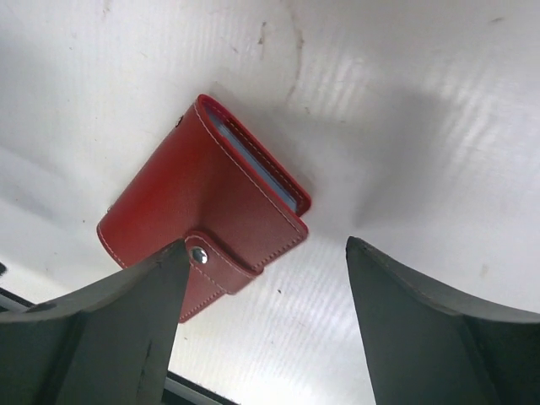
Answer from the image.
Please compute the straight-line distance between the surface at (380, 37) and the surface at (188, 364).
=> 23.1 cm
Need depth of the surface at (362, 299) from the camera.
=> 12.6 cm
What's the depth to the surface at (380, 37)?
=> 12.5 cm
